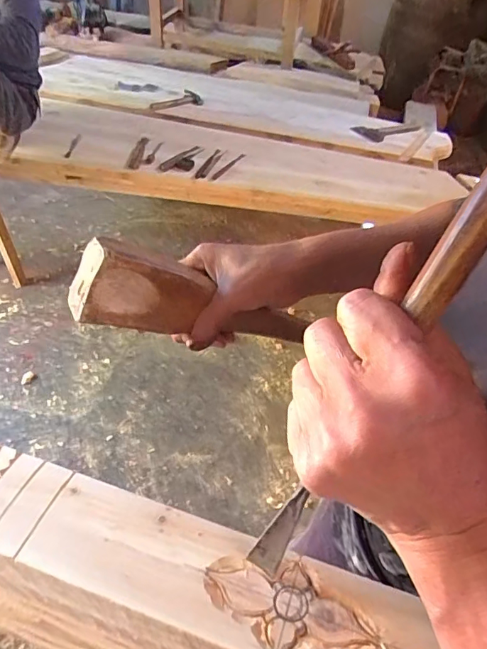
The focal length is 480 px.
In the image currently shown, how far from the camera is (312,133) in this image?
2.316 metres

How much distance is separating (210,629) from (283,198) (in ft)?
5.483

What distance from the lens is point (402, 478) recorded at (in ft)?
0.677

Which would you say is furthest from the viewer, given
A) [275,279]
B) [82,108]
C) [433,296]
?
[82,108]

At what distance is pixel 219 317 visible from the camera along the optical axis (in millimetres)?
417

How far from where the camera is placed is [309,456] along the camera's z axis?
218 millimetres

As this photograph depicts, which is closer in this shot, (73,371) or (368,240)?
(368,240)

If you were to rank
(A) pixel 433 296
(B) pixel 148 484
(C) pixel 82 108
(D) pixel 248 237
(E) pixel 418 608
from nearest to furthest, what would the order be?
(A) pixel 433 296, (E) pixel 418 608, (B) pixel 148 484, (C) pixel 82 108, (D) pixel 248 237

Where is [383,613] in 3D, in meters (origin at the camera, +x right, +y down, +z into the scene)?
(0.079, 0.163, 0.270)

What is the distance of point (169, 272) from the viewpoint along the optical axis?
394mm

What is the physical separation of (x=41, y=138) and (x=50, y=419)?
1.025 meters

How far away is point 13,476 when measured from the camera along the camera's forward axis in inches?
13.04

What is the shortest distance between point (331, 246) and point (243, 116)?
217.3 cm

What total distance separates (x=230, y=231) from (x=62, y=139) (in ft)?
3.608

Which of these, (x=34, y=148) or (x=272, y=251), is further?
(x=34, y=148)

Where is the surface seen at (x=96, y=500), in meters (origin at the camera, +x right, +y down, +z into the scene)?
(-0.098, 0.117, 0.319)

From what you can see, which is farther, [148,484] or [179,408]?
[179,408]

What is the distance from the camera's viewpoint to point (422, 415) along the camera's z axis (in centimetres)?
19.4

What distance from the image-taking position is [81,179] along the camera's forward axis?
1701 mm

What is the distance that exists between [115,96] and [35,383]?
1.455 metres

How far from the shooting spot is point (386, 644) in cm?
25.8

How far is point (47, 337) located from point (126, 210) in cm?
102.7

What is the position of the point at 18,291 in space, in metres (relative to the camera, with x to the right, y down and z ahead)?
(-0.974, -0.143, 2.071)
